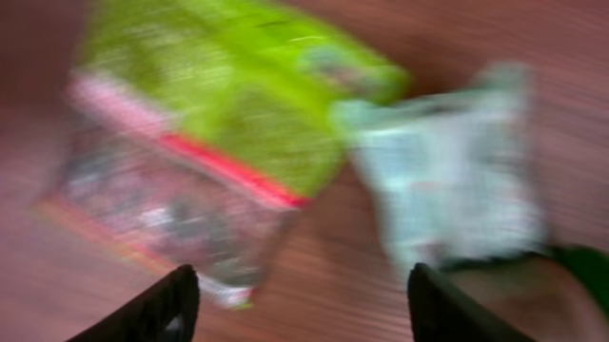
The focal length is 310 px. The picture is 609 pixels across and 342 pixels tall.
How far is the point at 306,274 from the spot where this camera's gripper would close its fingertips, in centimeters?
11.7

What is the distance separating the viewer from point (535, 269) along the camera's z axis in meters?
0.176

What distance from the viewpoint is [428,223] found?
17.3 cm

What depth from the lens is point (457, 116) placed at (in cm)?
16.2

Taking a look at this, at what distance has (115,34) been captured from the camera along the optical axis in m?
0.154

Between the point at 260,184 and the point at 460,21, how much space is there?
13.0 centimetres

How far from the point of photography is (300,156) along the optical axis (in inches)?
6.44

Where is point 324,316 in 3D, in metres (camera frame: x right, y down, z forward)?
(0.014, 0.104, 0.221)

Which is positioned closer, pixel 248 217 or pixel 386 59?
pixel 386 59

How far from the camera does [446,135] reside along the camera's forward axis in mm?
160

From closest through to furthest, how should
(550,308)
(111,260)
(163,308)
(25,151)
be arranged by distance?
1. (163,308)
2. (550,308)
3. (25,151)
4. (111,260)

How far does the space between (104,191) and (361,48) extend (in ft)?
0.564

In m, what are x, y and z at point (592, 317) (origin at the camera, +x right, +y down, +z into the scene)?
(0.141, 0.072, 0.151)

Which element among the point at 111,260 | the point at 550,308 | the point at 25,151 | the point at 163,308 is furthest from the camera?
the point at 111,260

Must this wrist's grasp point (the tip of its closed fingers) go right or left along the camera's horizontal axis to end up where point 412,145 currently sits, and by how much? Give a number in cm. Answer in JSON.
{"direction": "right", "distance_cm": 5.6}

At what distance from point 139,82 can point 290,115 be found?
0.263 feet

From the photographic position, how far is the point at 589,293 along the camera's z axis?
161mm

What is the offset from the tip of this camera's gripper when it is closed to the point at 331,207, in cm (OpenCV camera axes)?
(1.7, -1.2, 9.4)

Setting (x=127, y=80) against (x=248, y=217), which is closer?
(x=127, y=80)

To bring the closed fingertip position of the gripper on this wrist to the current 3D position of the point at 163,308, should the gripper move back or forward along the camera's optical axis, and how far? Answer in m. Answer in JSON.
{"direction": "back", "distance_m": 0.023}

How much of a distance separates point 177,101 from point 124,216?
0.289 ft

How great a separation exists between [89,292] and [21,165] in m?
0.097

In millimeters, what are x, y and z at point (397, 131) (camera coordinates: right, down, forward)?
(47, -21, 156)

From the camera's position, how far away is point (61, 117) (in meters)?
0.172

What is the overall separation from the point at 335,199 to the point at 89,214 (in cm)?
15.5

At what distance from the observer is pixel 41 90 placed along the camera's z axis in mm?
167

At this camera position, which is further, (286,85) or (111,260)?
(111,260)
